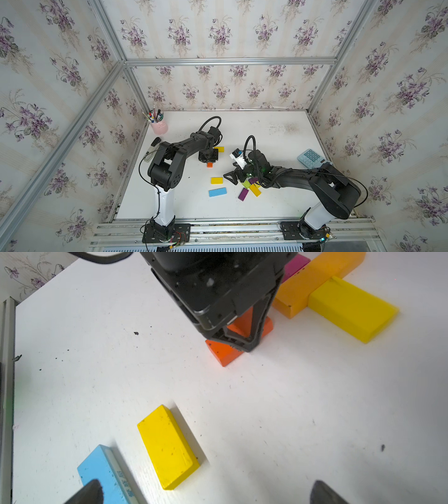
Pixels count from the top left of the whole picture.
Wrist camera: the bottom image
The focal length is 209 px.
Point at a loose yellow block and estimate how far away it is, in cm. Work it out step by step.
Position in the image: (166, 446)
Edges: (148, 416), (183, 480)
Span in the image = √((183 − 148)² + (480 − 416)²) = 73 px
True span ≈ 6.0 cm
Depth = focal length × true span / span in the image = 209 × 6.0 / 73 = 17.2 cm
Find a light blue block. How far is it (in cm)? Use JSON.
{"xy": [112, 497], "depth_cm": 16.8}
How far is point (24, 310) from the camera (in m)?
0.42
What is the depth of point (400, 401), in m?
0.14
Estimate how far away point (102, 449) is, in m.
0.19
